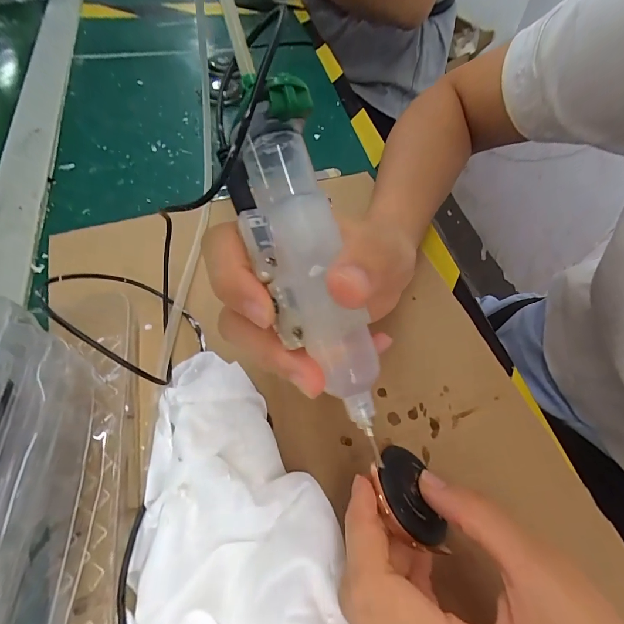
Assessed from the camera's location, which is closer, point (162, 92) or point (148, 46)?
point (162, 92)

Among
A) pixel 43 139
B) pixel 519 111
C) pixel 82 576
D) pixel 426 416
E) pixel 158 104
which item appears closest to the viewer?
pixel 82 576

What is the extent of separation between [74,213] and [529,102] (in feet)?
1.125

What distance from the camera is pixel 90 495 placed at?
0.180 metres

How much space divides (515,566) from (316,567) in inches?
2.89

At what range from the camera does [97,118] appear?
35.1 cm

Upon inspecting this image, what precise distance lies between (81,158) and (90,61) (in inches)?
7.10

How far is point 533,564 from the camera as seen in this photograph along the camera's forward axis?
0.409 ft

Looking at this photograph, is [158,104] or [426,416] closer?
[426,416]

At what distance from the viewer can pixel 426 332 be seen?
9.70 inches

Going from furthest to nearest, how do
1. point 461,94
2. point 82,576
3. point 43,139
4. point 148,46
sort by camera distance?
point 148,46, point 43,139, point 461,94, point 82,576

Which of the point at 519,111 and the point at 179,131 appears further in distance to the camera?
the point at 179,131

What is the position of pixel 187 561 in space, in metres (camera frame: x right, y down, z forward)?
(-0.053, 0.105, 0.154)

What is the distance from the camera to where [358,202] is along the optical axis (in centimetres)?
34.4

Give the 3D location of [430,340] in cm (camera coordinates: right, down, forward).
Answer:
(7.9, 1.9, 24.4)

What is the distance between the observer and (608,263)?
240 mm

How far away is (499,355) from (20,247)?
0.343 meters

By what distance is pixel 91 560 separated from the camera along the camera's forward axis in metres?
0.166

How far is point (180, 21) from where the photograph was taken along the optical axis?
48.2cm

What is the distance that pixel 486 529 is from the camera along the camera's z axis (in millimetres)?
139

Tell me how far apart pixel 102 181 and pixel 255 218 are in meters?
0.246

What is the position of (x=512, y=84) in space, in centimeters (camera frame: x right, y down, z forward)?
(13.8, -15.6, 25.0)

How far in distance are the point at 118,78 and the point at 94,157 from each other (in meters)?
0.136
